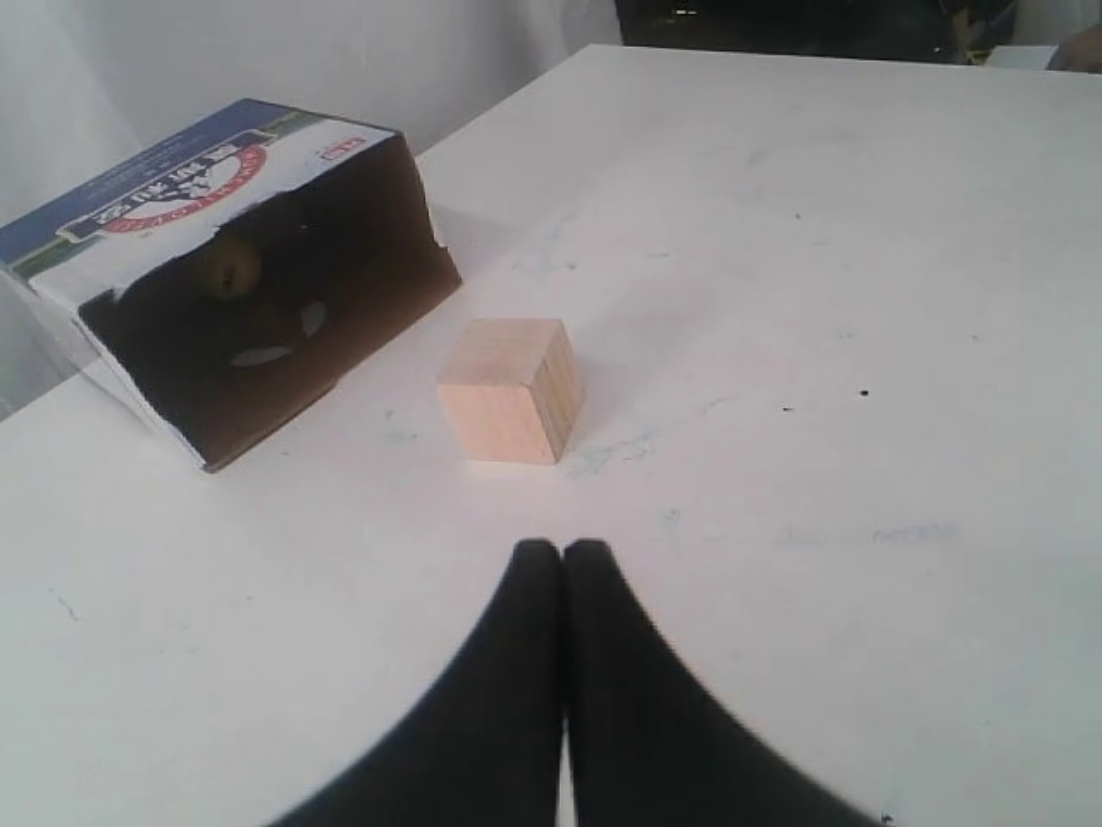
- Calculate the distance from the wooden cube at pixel (510,379) to the yellow tennis ball at pixel (224,266). In inches, please. A rough figure will do. Format: JSON
- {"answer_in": 8}
- Of the wooden cube at pixel (510,379) and the yellow tennis ball at pixel (224,266), which has the smaller depth? Format: JSON
- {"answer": "wooden cube"}
